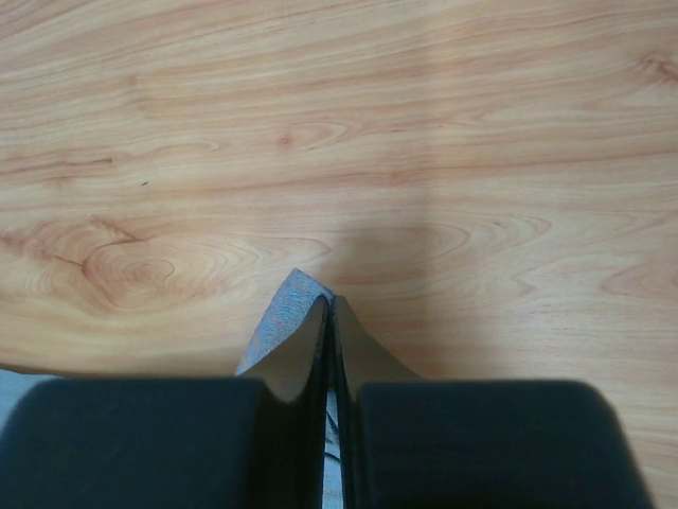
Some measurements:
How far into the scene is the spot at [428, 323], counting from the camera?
The camera is 7.3 inches from the spot at [428, 323].
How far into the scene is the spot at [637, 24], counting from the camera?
The camera is 5.8 inches from the spot at [637, 24].
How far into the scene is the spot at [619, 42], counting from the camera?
The camera is 5.9 inches from the spot at [619, 42].
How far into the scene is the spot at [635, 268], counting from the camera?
The camera is 6.3 inches from the spot at [635, 268].
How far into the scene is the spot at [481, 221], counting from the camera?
The camera is 6.8 inches from the spot at [481, 221].
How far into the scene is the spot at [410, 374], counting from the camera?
The camera is 3.2 inches from the spot at [410, 374].
